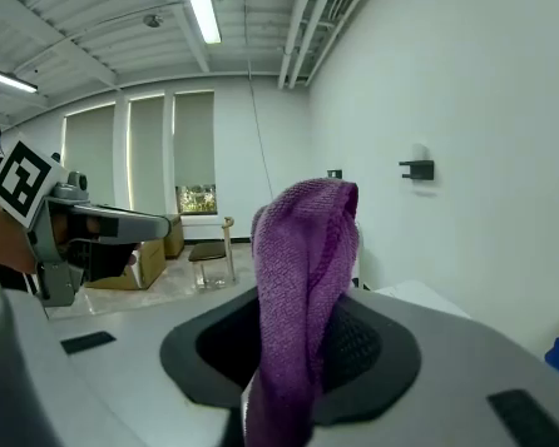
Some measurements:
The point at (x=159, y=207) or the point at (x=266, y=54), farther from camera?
point at (x=159, y=207)
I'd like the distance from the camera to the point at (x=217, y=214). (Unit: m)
3.01
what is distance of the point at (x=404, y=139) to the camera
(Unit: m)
0.89
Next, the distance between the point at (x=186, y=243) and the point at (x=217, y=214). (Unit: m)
0.70
